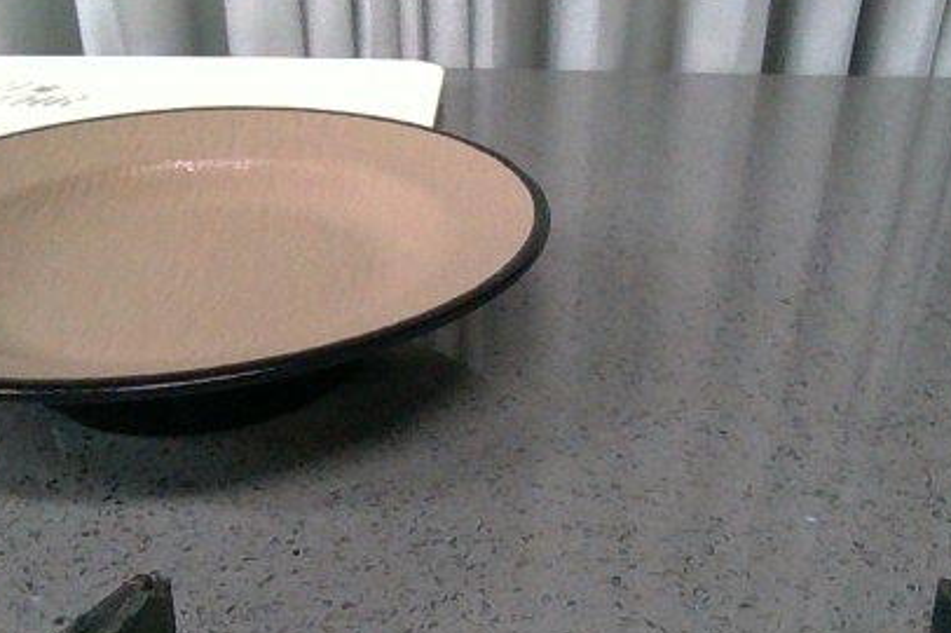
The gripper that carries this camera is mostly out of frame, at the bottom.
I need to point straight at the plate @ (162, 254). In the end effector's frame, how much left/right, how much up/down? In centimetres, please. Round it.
left 11, down 5
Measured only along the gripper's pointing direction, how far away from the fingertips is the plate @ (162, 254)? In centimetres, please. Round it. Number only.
23
